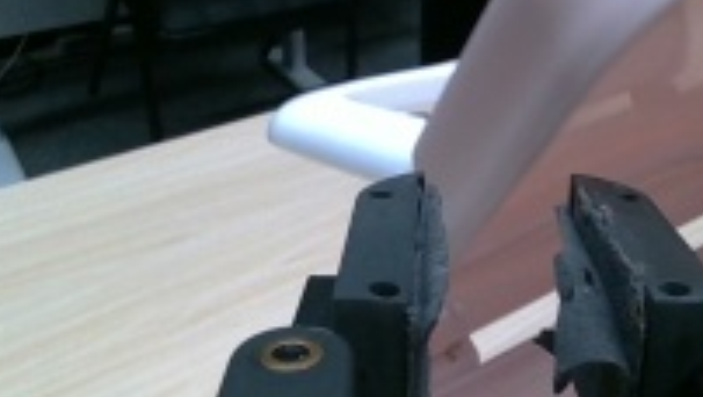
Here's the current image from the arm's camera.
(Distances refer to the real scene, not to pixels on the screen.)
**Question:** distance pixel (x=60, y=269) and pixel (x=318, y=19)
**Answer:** 1.038m

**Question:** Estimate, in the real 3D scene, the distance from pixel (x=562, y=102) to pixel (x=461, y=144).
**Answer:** 0.019m

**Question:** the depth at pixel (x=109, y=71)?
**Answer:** 2.036m

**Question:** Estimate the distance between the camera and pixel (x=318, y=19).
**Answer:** 1.415m

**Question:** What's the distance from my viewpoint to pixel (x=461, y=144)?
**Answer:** 0.103m

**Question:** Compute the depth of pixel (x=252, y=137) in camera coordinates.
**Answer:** 0.576m

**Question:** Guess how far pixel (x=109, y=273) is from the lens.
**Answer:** 0.450m

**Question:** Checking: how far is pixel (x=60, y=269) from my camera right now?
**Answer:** 0.453m

